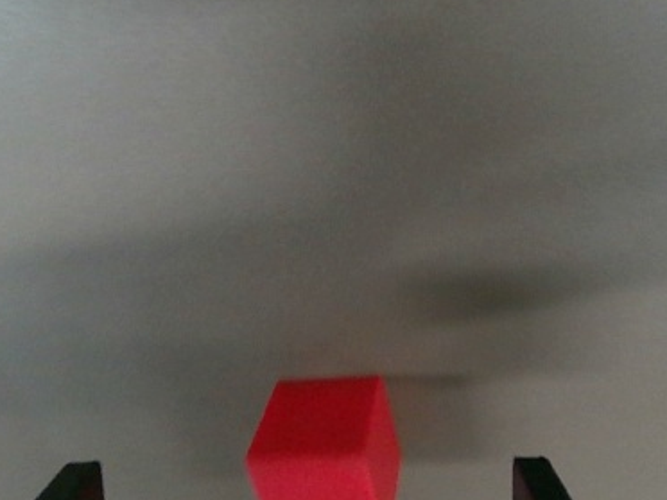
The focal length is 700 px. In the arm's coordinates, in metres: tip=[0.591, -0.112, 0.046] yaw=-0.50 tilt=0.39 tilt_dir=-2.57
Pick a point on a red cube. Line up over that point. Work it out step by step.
Red cube: pixel (325, 445)
Going straight down, the gripper lands at: (352, 337)
Error right in the image: about -0.002 m
Error up in the image: about -0.017 m
Image right, in the arm's axes = (cos(yaw), sin(yaw)) = (cos(-0.50), sin(-0.50)) = (0.878, -0.479)
Image up, in the arm's axes = (-sin(yaw), cos(yaw)) = (0.479, 0.878)
Move = error right * image right + error up * image up = -0.002 * (0.878, -0.479) + (-0.017) * (0.479, 0.878) = (-0.010, -0.014) m
Goal = tip + move = (0.591, -0.112) + (-0.010, -0.014) = (0.581, -0.126) m
Length of the move = sqrt((-0.010)^2 + (-0.014)^2) = 0.017 m
Lined up before the move (within 0.02 m)? 0.017 < 0.02, so yes
